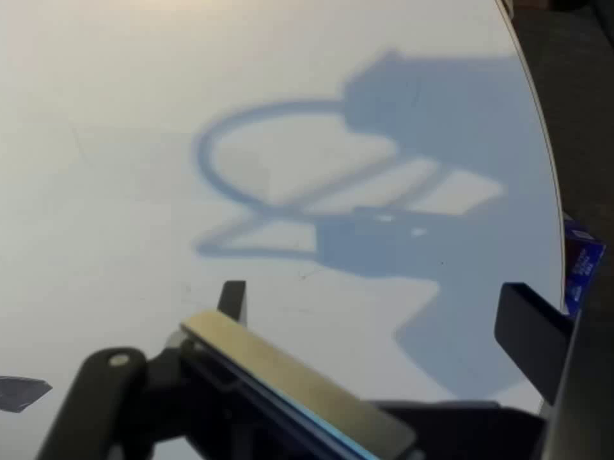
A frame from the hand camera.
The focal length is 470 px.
The spot at x=503, y=112 sits 9.9 inches from the camera.
The camera is separated from the spot at x=355, y=406 by 3.4 inches.
The distance of the spot at x=355, y=406 from the spot at x=503, y=112 is about 8.3 inches.
The actual distance between the spot at x=329, y=153 and the spot at x=549, y=267 is close to 6.0 inches.
From the viewpoint of this photo, the spot at x=496, y=190 is 10.7 inches away.
Measured from the camera, the farther of the spot at x=197, y=309 and the spot at x=329, y=153 is the spot at x=197, y=309.
The camera is separated from the spot at x=579, y=122 by 38.8 inches.
